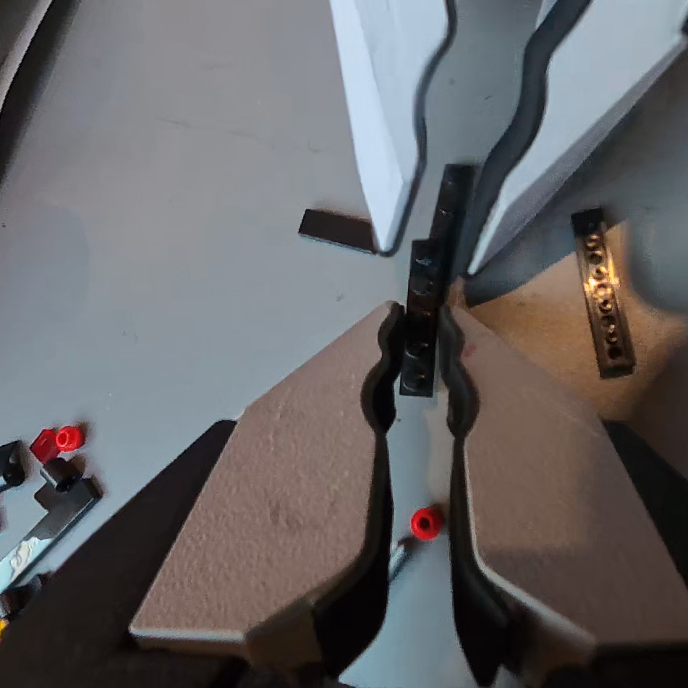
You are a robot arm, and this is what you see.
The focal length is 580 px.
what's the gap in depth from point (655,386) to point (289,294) Point (289,294) sits 4.3 centimeters further back.
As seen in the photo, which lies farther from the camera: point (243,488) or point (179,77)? My answer is point (179,77).
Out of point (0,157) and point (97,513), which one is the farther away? Point (0,157) sits farther back.
